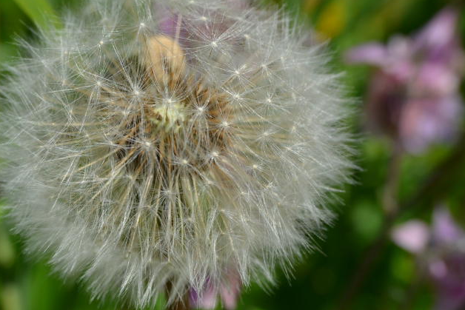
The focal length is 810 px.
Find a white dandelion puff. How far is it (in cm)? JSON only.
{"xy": [169, 140], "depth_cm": 9.8}
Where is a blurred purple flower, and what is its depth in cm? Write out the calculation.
Position in the image: (416, 83)
Edge pixels: (403, 146), (443, 9)
Apparent span = √((443 − 403)² + (146 − 9)²) = 143 px
True span ≈ 2.4 cm
Depth = focal length × true span ÷ apparent span = 810 × 2.4 ÷ 143 = 13.6 cm
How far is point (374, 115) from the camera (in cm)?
13.6
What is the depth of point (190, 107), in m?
0.099
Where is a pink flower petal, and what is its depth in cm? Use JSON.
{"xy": [412, 236], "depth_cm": 12.5}
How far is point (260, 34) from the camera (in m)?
0.104
